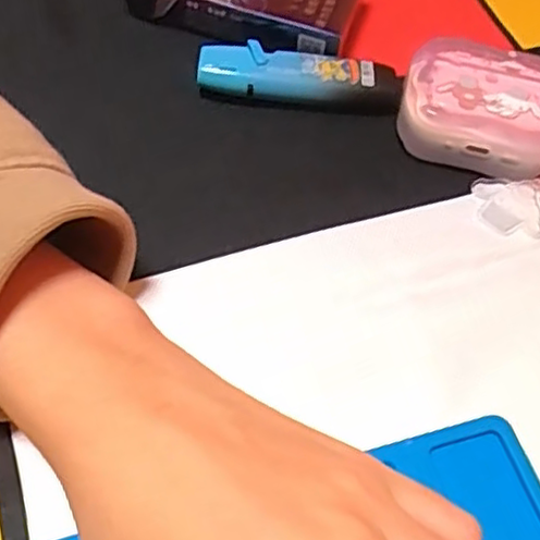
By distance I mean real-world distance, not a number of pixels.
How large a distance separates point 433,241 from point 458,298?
0.087 feet

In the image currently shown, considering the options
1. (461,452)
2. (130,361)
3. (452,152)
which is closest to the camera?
(130,361)

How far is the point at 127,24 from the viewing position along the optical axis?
33.3cm

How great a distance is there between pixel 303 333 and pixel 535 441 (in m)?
0.08

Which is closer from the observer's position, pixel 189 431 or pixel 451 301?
pixel 189 431

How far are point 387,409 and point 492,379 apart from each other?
0.04 meters

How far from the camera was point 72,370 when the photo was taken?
19.1 centimetres

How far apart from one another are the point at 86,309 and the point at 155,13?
178 mm

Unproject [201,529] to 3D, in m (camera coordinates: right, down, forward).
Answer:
(-0.016, 0.061, 0.169)

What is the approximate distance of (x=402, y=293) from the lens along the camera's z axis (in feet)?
0.86

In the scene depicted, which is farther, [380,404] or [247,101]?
[247,101]

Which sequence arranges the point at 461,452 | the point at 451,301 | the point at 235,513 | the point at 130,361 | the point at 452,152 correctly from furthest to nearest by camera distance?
the point at 452,152
the point at 451,301
the point at 461,452
the point at 130,361
the point at 235,513

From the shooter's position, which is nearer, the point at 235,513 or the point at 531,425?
the point at 235,513

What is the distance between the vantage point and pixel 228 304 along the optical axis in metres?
0.26

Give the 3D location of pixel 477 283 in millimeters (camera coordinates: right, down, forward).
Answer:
(76, 5, 267)

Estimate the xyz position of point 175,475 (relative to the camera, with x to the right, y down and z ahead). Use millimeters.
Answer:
(-23, 51, 179)

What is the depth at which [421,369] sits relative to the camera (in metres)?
0.24

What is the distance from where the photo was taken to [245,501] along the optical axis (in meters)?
0.17

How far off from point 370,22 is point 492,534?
0.775 ft

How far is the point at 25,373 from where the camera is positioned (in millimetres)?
189

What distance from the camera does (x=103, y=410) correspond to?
187 mm

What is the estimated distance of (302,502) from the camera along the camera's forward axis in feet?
0.57
